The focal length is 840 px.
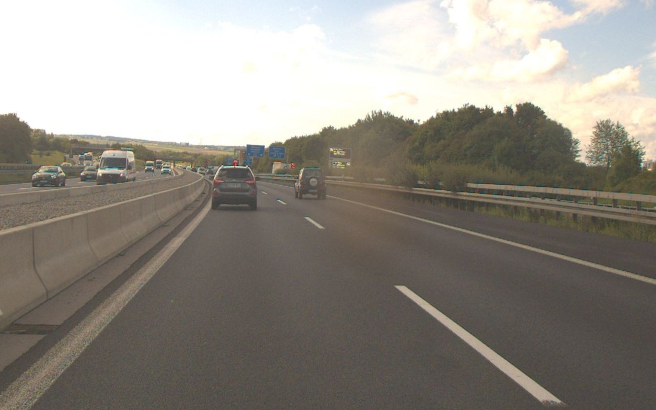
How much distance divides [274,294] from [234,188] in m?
21.7

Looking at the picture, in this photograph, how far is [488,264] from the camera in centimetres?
1471

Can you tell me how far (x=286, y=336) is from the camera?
26.2 feet

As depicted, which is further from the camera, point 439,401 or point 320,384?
point 320,384

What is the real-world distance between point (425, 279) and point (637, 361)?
5.26 metres

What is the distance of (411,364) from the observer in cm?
700

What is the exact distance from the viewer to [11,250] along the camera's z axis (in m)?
8.88

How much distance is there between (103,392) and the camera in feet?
19.2

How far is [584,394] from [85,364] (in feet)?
12.4

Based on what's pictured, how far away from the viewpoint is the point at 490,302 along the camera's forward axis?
412 inches

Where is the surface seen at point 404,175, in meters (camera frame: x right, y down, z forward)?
(4.49, -1.64, 50.35)

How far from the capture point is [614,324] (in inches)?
355

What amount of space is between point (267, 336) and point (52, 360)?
6.69ft

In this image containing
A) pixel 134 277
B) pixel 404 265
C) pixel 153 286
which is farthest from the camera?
pixel 404 265

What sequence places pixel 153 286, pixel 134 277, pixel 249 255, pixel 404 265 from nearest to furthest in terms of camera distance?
pixel 153 286 → pixel 134 277 → pixel 404 265 → pixel 249 255

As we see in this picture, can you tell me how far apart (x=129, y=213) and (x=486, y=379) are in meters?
12.7

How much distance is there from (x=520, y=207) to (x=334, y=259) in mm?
20152

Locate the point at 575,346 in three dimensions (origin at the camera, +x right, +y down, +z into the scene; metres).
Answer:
(2.23, 1.22, 7.86)

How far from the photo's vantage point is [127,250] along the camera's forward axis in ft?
53.8

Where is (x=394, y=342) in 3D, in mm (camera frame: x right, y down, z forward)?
(611, 1205, 7912)

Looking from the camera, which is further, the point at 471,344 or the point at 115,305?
the point at 115,305

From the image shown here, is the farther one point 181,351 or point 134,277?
point 134,277

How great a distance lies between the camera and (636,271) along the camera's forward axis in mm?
13877
